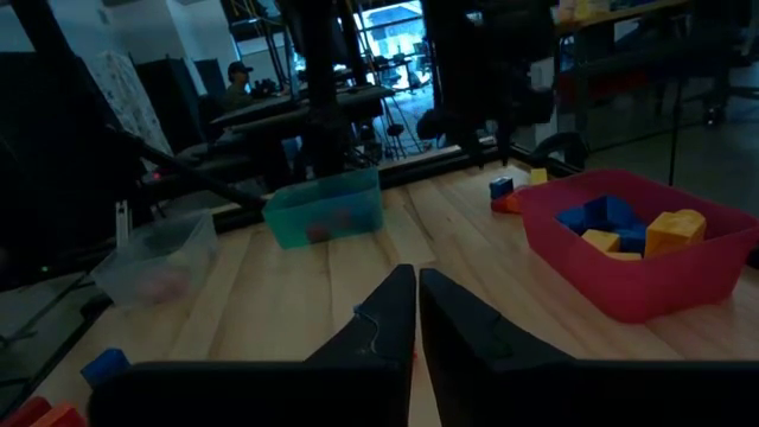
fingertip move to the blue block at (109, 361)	284 millimetres to the left, 215 millimetres down and 211 millimetres forward
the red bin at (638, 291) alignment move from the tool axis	188 millimetres to the right and 104 millimetres down
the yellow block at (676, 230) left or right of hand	Right
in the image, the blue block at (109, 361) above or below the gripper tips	Below
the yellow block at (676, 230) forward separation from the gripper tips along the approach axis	193 millimetres
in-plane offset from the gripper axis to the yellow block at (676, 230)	229 millimetres to the right and 65 millimetres down
